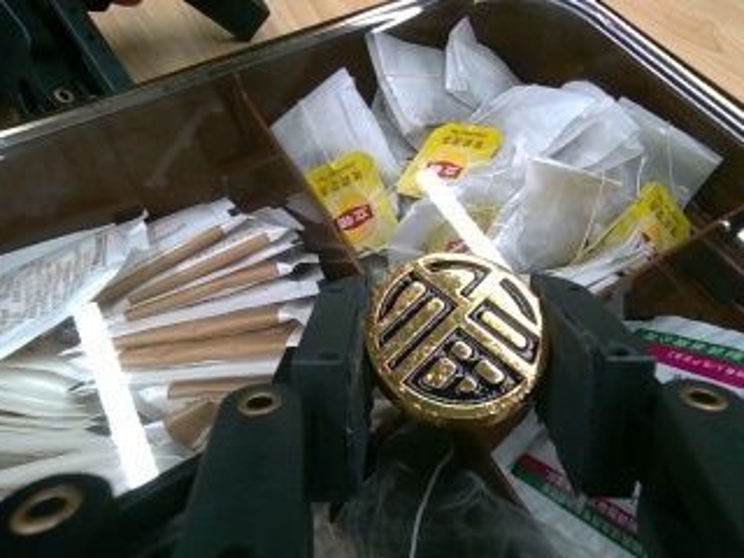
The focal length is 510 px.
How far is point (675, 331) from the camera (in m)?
0.15
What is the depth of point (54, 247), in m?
0.17
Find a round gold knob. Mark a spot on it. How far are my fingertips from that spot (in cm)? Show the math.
Where the fingertips would meet: pixel (446, 308), depth ≈ 11.2 cm
Round gold knob: pixel (454, 335), depth ≈ 8.9 cm
Ahead = object depth - fingertip depth = 8.9 - 11.2 = -2.3 cm
Right of the fingertips ≈ 0.0 cm
Down from the fingertips ≈ 0.4 cm
Total distance = sqrt(ahead^2 + right^2 + down^2) = sqrt((-2.3)^2 + 0.0^2 + 0.4^2) = 2.3 cm
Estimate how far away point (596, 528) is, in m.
0.12
